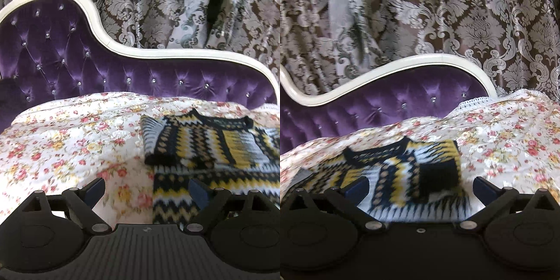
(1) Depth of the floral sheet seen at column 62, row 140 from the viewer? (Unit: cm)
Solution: Its depth is about 32.4 cm.
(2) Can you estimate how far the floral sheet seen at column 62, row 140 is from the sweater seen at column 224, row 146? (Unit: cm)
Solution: I'd say 33.8 cm.
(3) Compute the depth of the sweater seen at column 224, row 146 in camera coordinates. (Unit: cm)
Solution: I'd estimate 28.7 cm.
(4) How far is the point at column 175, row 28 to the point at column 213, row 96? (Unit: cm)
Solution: That's roughly 28.3 cm.
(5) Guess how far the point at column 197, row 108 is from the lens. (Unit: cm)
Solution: Roughly 46.6 cm from the viewpoint.
